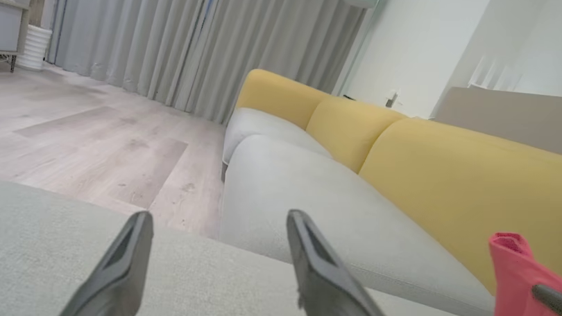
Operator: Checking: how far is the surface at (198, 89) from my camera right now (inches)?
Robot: 141.7 inches.
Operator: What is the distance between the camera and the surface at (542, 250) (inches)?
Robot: 31.1 inches.
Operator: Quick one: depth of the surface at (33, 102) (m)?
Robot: 1.847 meters.
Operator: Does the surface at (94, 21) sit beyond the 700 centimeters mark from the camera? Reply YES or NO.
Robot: NO.
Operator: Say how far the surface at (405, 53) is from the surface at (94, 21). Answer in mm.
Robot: 2899 millimeters.
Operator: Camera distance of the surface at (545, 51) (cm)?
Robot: 181.0 centimeters.
